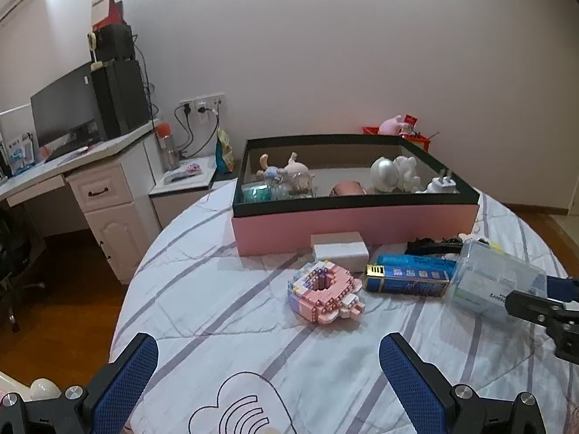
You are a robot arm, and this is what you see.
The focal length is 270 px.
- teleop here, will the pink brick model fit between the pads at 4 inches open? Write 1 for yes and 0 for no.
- 1
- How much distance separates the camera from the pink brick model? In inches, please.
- 7.5 inches
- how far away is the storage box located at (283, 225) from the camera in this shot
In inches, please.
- 9.7 inches
